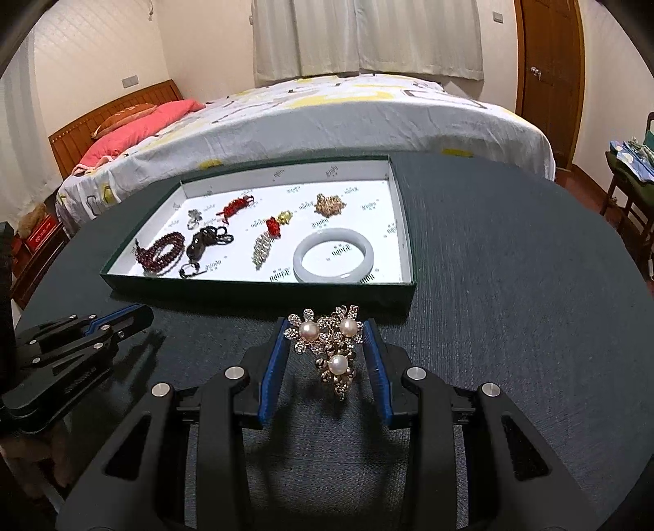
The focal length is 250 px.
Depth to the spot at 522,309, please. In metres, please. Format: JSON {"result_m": 0.157}
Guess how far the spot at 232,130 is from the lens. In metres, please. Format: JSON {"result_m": 0.506}
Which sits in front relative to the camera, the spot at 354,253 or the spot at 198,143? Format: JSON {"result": "spot at 354,253"}
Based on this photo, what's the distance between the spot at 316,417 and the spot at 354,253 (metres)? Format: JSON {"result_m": 0.140}
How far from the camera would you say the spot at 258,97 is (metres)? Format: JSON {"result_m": 0.946}
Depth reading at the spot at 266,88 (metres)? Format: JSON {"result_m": 1.371}
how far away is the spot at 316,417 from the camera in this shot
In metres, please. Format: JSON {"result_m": 0.130}
